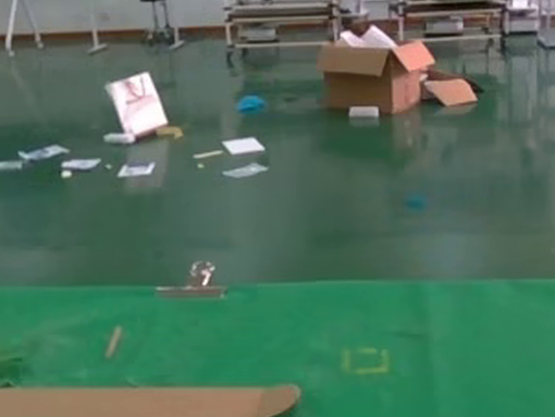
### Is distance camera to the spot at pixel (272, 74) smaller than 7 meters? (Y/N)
Y

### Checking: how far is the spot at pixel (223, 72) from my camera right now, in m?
6.01

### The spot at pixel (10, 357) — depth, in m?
0.70

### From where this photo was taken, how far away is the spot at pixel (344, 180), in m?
3.63

